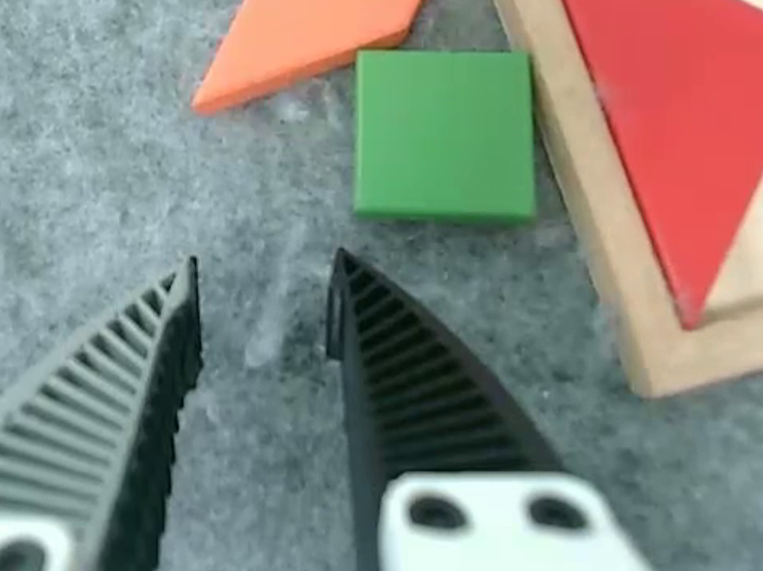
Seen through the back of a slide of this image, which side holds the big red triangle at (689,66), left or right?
Left.

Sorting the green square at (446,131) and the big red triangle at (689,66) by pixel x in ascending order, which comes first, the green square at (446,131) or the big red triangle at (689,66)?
The green square.

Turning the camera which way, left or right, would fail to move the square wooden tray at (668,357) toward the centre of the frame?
Left.

